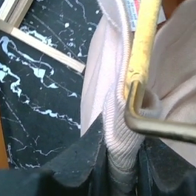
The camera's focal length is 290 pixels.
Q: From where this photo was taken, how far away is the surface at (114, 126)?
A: 10.2 cm
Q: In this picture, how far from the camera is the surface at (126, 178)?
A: 10.7 cm
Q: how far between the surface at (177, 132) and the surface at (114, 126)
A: 3.4 cm
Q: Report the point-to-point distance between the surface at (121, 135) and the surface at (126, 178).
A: 1.8 cm
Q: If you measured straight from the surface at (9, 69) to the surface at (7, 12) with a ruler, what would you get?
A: 8.5 cm
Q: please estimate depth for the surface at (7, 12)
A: 40.5 cm
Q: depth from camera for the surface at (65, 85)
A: 42.1 cm
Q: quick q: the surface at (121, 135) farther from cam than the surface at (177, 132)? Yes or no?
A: yes
